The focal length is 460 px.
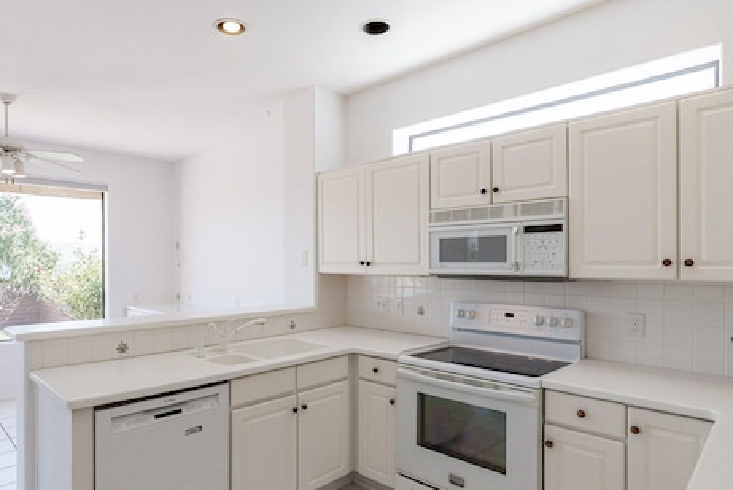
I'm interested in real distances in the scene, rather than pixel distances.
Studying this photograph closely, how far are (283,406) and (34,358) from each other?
1.23 meters

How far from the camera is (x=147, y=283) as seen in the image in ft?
18.5

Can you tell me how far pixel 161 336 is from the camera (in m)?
2.47

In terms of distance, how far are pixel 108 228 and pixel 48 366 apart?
12.2ft

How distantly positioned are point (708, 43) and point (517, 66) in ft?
2.94

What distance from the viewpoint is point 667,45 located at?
242 centimetres

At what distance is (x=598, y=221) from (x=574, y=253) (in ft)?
0.58

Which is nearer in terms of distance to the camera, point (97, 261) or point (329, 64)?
point (329, 64)

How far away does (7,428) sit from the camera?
354 cm

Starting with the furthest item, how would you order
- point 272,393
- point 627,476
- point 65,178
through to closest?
point 65,178, point 272,393, point 627,476

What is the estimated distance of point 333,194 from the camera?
336 centimetres

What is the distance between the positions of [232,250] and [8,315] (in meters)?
2.51

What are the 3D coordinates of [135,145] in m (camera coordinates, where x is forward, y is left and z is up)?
(5.07, 2.67, 1.14)

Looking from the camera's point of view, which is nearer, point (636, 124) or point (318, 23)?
point (636, 124)

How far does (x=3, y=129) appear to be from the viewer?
431 cm

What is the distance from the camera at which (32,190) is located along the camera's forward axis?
15.7ft

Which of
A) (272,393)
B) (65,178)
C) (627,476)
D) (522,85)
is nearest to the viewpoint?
(627,476)

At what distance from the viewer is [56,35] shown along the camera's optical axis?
2577 millimetres

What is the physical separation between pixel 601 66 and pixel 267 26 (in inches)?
71.9

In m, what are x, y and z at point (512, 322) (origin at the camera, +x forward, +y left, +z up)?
(2.68, -0.82, -0.45)

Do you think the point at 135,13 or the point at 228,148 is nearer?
the point at 135,13

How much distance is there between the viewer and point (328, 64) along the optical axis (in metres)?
3.16

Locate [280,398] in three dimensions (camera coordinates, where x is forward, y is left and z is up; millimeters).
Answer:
(2342, 461, -815)
